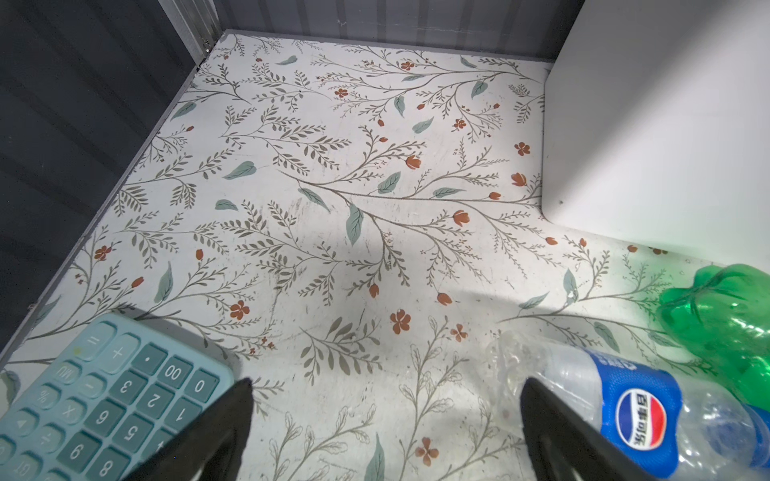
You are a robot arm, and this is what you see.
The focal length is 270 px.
Q: When the Pepsi-labelled bottle at (677,423) is spotted before the pale blue calculator at (126,386) during a straight side-to-side glance across the photo, toward which side, left or right, is the glance moving?
A: Left.
Q: A bar sliding in from the left side of the image would reach which one last, the Pepsi-labelled bottle at (677,423) or the pale blue calculator at (126,386)?
A: The Pepsi-labelled bottle.
